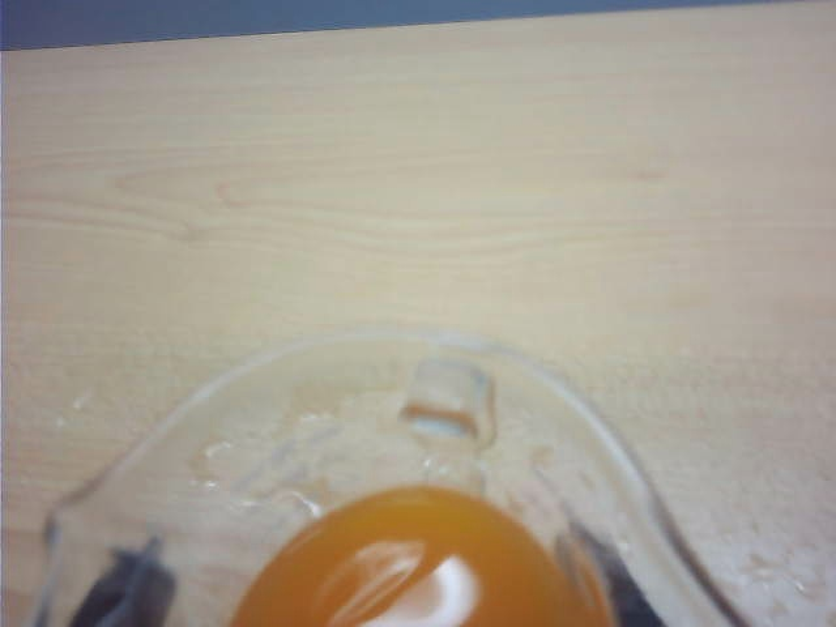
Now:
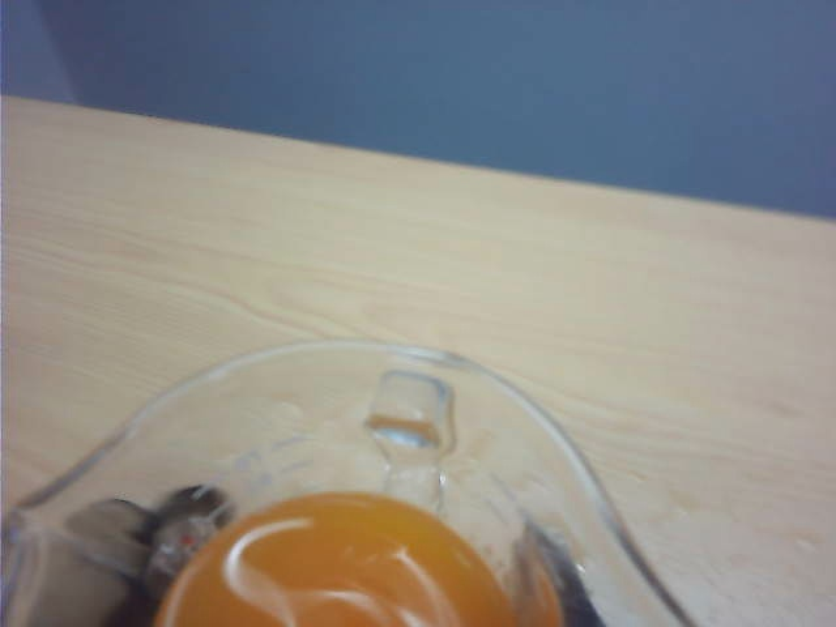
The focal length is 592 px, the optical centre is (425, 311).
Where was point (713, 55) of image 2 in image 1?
out of view
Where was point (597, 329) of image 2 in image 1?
[433, 147]
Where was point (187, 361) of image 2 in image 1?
out of view
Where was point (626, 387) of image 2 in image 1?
[470, 194]
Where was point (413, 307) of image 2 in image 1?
[195, 167]
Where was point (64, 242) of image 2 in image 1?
out of view
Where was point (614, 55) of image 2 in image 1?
out of view
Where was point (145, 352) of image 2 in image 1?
out of view
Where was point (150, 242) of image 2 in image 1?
out of view
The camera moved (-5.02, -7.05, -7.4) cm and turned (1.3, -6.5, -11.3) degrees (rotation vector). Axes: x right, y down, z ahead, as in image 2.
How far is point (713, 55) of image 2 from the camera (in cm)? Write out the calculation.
In image 1: out of view, so can't triangulate
Depth by eye ≈ 46.1 cm
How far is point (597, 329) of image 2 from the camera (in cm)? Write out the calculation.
In image 1: (433, 147)
Lens distortion: small
Without the rotation = (433, 147) rotated by (-1.3, 6.5, 11.3) degrees = (531, 171)
Disparity in y = 171 - 329 = -158 px
Pixels from centre = 171 - 311 = -140 px
Depth = (focal length · move down - pixels from centre · move ahead) / disparity = (592 · (-7.05) - (-140) · (-7.4)) / (-158) = (-4173.6 - 1036) / (-158) = -5209.6 / (-158) = 33.0 cm
